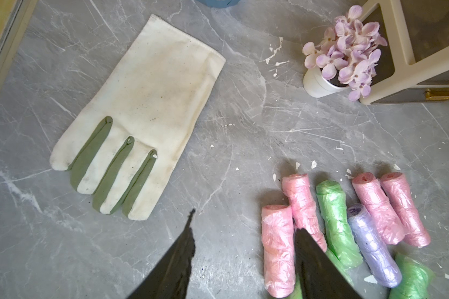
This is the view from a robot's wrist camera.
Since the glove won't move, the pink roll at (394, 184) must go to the left in the image to meet it.
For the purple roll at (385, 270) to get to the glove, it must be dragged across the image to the left.
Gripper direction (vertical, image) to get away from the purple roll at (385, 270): up.
